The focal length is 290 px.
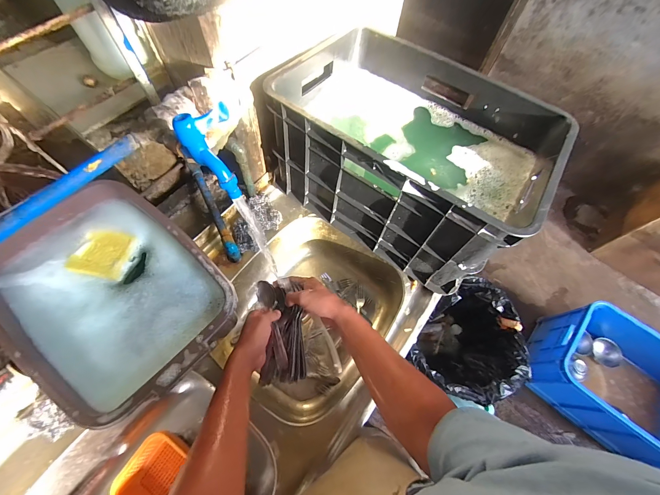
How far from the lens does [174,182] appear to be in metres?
0.75

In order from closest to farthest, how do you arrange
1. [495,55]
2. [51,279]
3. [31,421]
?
[51,279], [31,421], [495,55]

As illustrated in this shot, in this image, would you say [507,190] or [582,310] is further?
[582,310]

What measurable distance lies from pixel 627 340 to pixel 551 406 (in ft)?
1.25

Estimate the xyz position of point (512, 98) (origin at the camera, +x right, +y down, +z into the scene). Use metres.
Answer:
(0.358, -0.292, 0.560)

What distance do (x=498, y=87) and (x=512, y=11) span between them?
118.0 centimetres

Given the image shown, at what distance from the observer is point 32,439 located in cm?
48.9

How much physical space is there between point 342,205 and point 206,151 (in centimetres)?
32.5

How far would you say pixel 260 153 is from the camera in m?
0.66

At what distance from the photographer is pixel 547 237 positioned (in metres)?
1.53

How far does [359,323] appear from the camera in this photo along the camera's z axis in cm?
48.8

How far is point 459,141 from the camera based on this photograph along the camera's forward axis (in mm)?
631

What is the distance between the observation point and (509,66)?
1398 mm

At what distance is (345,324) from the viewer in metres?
0.50

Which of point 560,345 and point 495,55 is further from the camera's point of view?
point 495,55

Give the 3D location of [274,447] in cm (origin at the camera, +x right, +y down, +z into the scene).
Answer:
(-9.7, 35.0, 50.1)

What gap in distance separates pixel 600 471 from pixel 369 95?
709 millimetres

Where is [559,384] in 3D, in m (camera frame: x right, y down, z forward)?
(0.826, 0.494, 1.031)

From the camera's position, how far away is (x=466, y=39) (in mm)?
1595

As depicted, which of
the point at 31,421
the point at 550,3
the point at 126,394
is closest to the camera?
the point at 126,394

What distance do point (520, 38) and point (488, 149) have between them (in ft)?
3.84

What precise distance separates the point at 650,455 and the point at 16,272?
170.8cm
